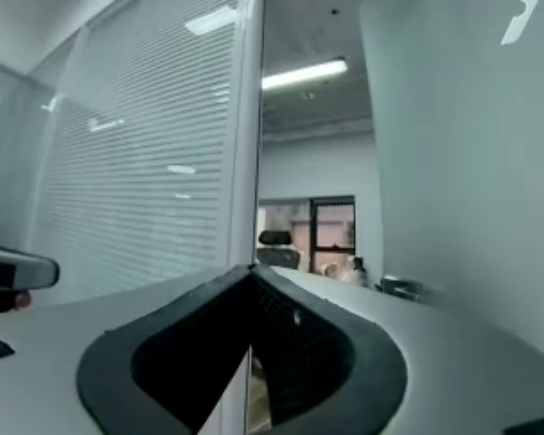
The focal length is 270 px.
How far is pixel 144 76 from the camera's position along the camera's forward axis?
0.83m

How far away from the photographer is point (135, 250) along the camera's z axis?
2.471 feet

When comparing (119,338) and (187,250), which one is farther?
(187,250)

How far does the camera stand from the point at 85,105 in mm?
1022

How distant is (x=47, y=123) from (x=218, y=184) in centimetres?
138.1

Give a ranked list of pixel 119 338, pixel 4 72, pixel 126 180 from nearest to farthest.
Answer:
pixel 119 338 → pixel 126 180 → pixel 4 72

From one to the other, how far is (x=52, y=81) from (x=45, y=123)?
364 mm

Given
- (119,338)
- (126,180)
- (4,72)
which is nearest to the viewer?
(119,338)

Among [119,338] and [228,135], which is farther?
[228,135]

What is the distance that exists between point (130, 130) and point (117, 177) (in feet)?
0.56

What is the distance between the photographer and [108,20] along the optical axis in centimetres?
106.9

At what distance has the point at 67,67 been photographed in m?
1.21

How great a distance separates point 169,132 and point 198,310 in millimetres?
764

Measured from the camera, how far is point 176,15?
31.27 inches

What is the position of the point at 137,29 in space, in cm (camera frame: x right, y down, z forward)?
(-60.0, -80.4, 90.6)

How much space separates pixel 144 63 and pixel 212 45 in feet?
1.16

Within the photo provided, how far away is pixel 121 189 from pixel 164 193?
21.1 cm

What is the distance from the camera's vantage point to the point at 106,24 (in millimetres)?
1070

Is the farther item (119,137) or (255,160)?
(119,137)

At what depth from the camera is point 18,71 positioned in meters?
1.71

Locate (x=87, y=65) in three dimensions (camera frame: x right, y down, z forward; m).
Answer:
(-1.001, -0.761, 1.088)

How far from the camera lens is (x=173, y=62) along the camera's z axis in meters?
0.77

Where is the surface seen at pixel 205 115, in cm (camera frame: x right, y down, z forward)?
(-18.0, -27.0, 68.2)
